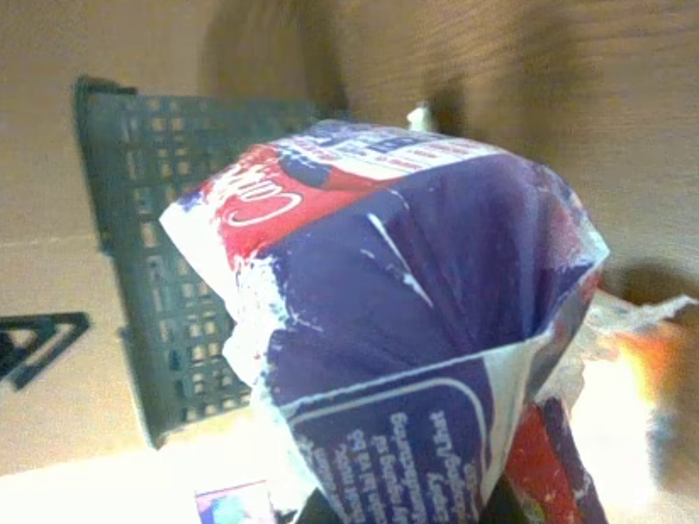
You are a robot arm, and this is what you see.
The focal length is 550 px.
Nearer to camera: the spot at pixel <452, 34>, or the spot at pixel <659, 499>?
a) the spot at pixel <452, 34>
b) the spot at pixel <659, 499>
b
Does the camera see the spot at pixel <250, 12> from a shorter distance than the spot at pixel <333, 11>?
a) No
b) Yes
a
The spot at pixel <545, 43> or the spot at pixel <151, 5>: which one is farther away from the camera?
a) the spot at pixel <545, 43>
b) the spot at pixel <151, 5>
b
